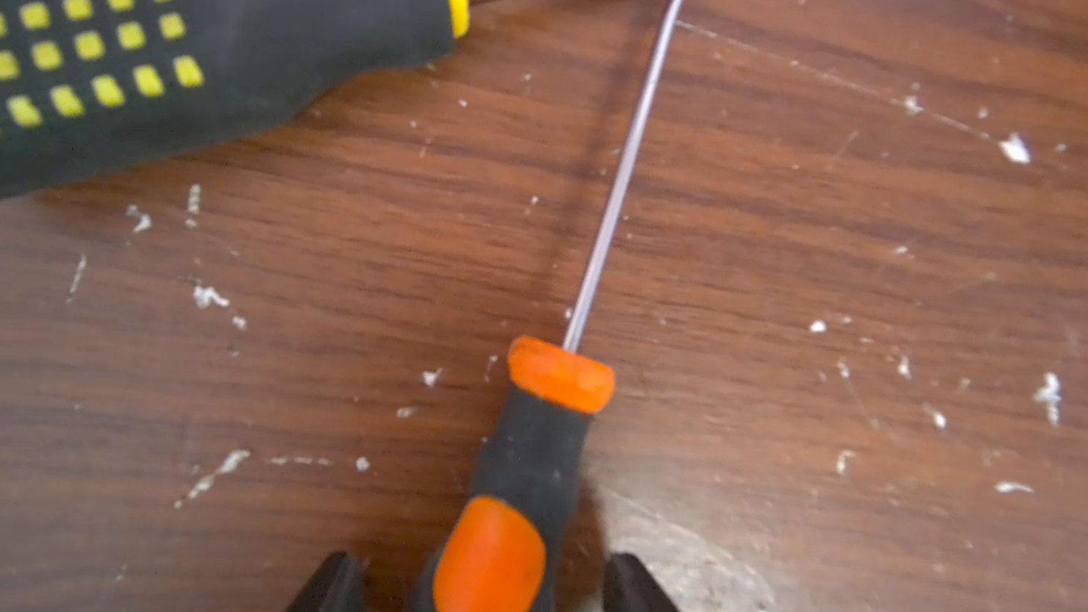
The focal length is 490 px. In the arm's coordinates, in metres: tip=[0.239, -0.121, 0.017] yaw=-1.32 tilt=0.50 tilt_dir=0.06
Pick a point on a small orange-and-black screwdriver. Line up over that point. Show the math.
Small orange-and-black screwdriver: pixel (532, 460)
Spot straight below the gripper: (477, 561)
Gap right in the picture ≈ 0.008 m
Gap up in the picture ≈ 0.022 m
Picture right, in the arm's axes = (cos(yaw), sin(yaw)) = (cos(-1.32), sin(-1.32)) = (0.248, -0.969)
Picture up, in the arm's axes = (-sin(yaw), cos(yaw)) = (0.969, 0.248)
Move = gap right · picture right + gap up · picture up = 0.008 · (0.248, -0.969) + 0.022 · (0.969, 0.248) = (0.023, -0.002) m
Target = tip + move = (0.239, -0.121) + (0.023, -0.002) = (0.262, -0.123) m
Distance to move = √(0.023² + (-0.002)²) = 0.023 m
Lined up to begin with (within 0.02 m)? 0.023 ≥ 0.02, so no
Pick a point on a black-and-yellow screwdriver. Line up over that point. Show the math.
Black-and-yellow screwdriver: pixel (114, 55)
Spot straight below the gripper: (477, 561)
Gap right in the picture ≈ -0.053 m
Gap up in the picture ≈ 0.080 m
Picture right, in the arm's axes = (cos(yaw), sin(yaw)) = (cos(-1.32), sin(-1.32)) = (0.248, -0.969)
Picture up, in the arm's axes = (-sin(yaw), cos(yaw)) = (0.969, 0.248)
Move = gap right · picture right + gap up · picture up = -0.053 · (0.248, -0.969) + 0.080 · (0.969, 0.248) = (0.064, 0.071) m
Target = tip + move = (0.239, -0.121) + (0.064, 0.071) = (0.303, -0.050) m
Distance to move = √(0.064² + 0.071²) = 0.096 m
Lined up to begin with (within 0.02 m)? 0.096 ≥ 0.02, so no
